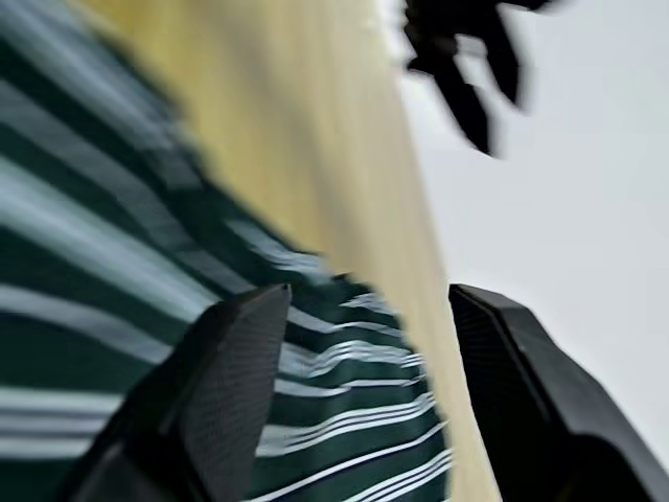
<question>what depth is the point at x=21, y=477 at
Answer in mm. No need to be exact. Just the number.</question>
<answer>104</answer>
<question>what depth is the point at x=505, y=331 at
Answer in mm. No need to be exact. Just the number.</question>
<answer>66</answer>
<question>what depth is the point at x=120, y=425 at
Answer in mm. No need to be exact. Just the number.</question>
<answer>52</answer>
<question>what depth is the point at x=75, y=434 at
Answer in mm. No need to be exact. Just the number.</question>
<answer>121</answer>
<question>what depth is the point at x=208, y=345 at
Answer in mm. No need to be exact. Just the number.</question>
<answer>63</answer>
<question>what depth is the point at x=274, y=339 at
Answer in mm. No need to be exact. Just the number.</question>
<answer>91</answer>
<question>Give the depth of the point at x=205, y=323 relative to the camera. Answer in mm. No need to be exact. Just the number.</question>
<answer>69</answer>
